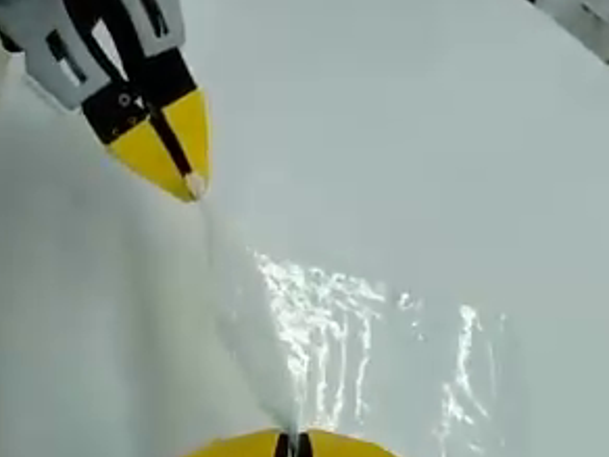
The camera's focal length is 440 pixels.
the point at (338,289) z-depth:
0.26m
depth separation the point at (568,282) to the point at (186,3):
0.15m
Euclidean the point at (568,282)–the point at (247,178):
0.27m
the point at (338,289) to the point at (516,316) dist:
0.13m
the point at (99,255)–the point at (186,3) distance:
0.37m
depth of the point at (526,7):
1.03m
farther from camera (the point at (516,316) vs the point at (99,255)):
the point at (516,316)
